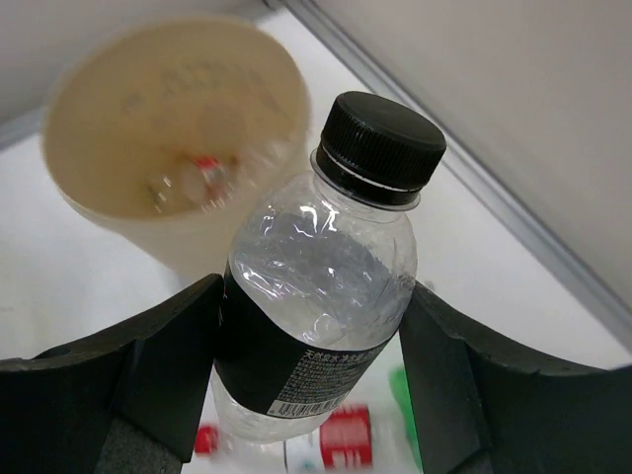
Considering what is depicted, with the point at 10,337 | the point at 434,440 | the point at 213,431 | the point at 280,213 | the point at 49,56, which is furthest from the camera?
the point at 49,56

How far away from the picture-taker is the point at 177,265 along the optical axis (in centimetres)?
40.9

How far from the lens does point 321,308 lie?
0.11 meters

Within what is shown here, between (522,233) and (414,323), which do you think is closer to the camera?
(414,323)

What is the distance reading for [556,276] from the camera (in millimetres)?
517

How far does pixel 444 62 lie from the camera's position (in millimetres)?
539

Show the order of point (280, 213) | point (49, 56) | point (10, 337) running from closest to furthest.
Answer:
1. point (280, 213)
2. point (10, 337)
3. point (49, 56)

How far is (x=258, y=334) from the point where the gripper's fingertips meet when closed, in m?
0.04

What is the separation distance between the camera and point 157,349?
0.290ft

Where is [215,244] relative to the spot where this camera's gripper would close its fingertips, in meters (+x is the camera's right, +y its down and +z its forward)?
(-0.091, -0.010, 0.196)

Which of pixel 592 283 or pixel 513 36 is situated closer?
pixel 513 36

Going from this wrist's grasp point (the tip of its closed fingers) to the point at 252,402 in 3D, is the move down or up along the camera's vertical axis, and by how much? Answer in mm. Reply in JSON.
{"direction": "down", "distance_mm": 36}

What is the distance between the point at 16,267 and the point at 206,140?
329 millimetres

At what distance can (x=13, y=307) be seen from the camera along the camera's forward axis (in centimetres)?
52.1

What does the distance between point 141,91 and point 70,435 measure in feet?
1.45

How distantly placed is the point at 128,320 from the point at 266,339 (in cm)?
3.6

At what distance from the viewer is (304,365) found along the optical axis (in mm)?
111

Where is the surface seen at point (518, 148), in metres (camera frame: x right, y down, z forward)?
(0.257, -0.113, 0.509)

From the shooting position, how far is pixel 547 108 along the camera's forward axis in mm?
439

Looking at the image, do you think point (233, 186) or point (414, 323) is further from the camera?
point (233, 186)

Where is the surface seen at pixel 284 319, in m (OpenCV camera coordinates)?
(-0.011, 0.023, 0.107)

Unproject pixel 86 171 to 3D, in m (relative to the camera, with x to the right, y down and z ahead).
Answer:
(-0.229, -0.060, 0.369)

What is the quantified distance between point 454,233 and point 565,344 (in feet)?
0.64

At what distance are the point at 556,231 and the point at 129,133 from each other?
56.0 cm

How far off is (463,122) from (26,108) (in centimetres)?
74.2

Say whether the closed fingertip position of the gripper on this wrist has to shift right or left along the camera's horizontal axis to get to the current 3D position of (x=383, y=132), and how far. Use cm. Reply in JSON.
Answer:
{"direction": "right", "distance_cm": 2.0}

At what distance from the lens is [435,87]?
58.4 centimetres
